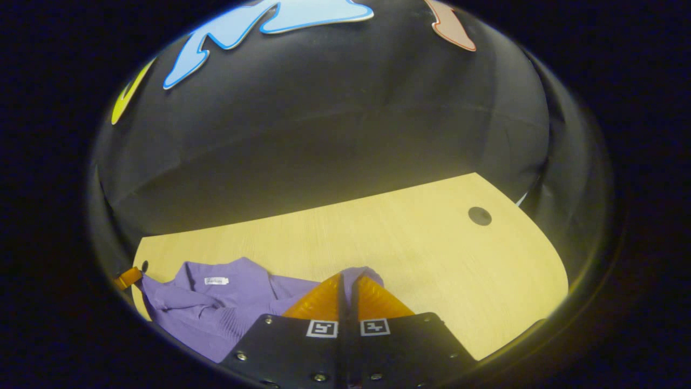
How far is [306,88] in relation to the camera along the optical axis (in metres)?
0.18

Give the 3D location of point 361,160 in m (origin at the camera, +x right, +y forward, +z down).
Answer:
(0.024, 0.282, -0.074)

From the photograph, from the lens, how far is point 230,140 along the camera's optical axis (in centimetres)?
20.6

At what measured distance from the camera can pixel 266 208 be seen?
12.10 inches

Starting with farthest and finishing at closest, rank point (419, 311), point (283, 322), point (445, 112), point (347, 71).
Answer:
point (445, 112) > point (347, 71) > point (419, 311) > point (283, 322)

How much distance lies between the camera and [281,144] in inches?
9.19

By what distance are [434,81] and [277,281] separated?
1.420ft

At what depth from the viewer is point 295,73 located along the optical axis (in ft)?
0.54

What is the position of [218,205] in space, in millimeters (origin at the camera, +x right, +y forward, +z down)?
(-255, 276, 13)

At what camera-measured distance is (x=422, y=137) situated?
0.901 ft

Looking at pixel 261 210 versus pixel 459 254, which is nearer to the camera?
pixel 459 254

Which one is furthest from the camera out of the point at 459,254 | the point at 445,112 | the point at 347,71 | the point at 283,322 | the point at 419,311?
the point at 445,112

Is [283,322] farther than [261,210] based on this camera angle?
No

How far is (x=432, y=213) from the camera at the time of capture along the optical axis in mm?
279

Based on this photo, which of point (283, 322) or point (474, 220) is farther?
point (474, 220)

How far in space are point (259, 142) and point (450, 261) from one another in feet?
1.11

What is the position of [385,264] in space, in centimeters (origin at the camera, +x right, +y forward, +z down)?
(5.3, 21.5, 10.0)

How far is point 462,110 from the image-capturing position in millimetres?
245

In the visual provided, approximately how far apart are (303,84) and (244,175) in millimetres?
186

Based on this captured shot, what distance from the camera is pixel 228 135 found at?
0.655 ft

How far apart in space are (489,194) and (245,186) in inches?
19.64

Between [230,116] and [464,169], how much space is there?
1.630ft

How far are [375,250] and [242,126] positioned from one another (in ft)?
0.93
